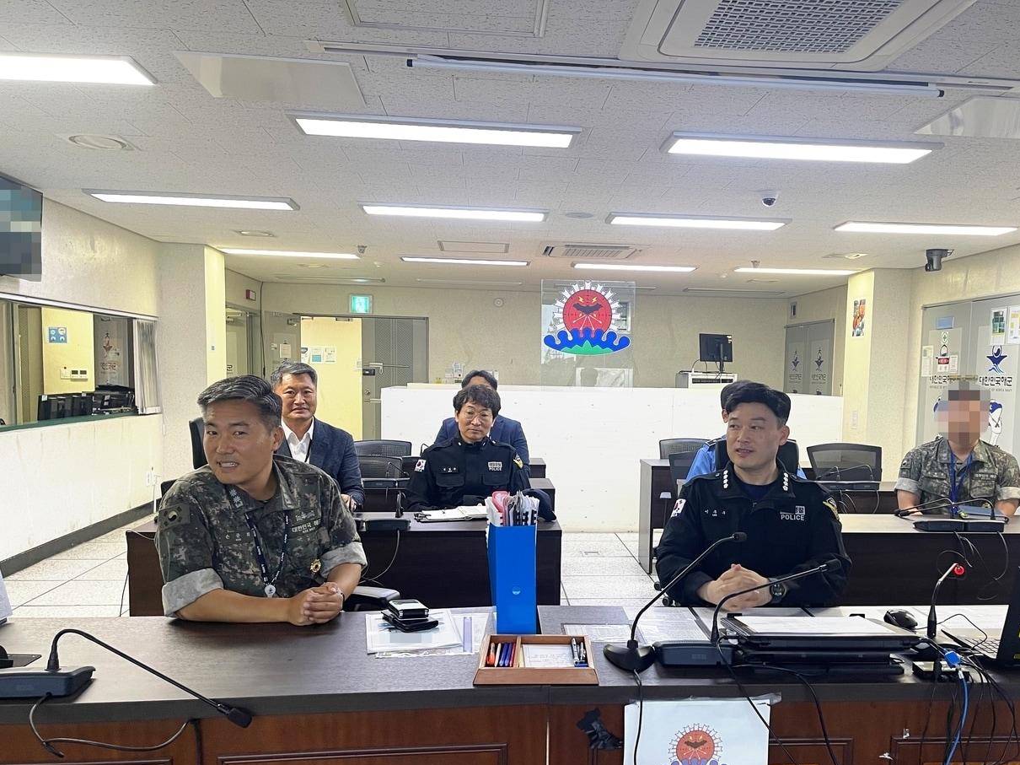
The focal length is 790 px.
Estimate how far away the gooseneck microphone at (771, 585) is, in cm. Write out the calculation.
Edge pixels: (710, 640), (836, 559)
Actual size across the view ~ 39.4 cm
Size in the image = sqrt((836 - 710)**2 + (640 - 559)**2) = 150 px
Depth = focal length * actual size / size in the image = 790 * 39.4 / 150 = 207.5 cm
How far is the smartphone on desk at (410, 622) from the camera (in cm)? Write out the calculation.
Edge pixels: (383, 619), (438, 623)
Actual size across the view ~ 14.4 cm
Size in the image = sqrt((438 - 383)**2 + (623 - 619)**2) = 55 px
Depth = focal length * actual size / size in the image = 790 * 14.4 / 55 = 206.8 cm
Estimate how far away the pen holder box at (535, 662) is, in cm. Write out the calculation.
Edge pixels: (475, 673), (597, 673)
Actual size across the view ~ 26.2 cm
Size in the image = 597 - 475 = 122 px
Depth = focal length * actual size / size in the image = 790 * 26.2 / 122 = 169.7 cm
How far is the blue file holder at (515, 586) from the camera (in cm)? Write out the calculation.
Edge pixels: (511, 525), (513, 634)
Actual size across the view ~ 26.9 cm
Size in the image = sqrt((513 - 511)**2 + (634 - 525)**2) = 109 px
Depth = focal length * actual size / size in the image = 790 * 26.9 / 109 = 195.0 cm
